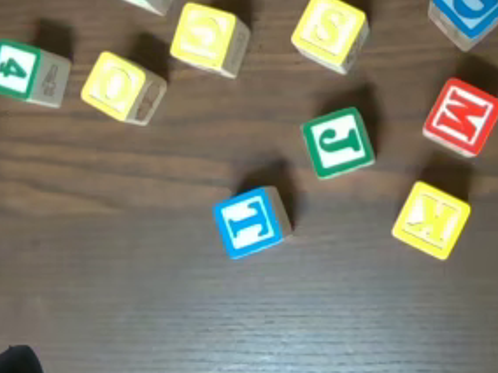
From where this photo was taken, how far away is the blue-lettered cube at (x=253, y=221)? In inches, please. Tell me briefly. In camera coordinates, the blue-lettered cube at (x=253, y=221) has a depth of 11.6 inches.
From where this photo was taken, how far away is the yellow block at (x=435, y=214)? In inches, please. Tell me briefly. In camera coordinates, the yellow block at (x=435, y=214) has a depth of 11.1 inches.
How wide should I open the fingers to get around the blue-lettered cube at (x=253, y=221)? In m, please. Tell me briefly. The blue-lettered cube at (x=253, y=221) is roughly 0.036 meters across.
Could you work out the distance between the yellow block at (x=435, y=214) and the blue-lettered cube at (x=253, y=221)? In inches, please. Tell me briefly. Straight-line distance, the yellow block at (x=435, y=214) to the blue-lettered cube at (x=253, y=221): 3.7 inches.
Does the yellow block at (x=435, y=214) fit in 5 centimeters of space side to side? Yes
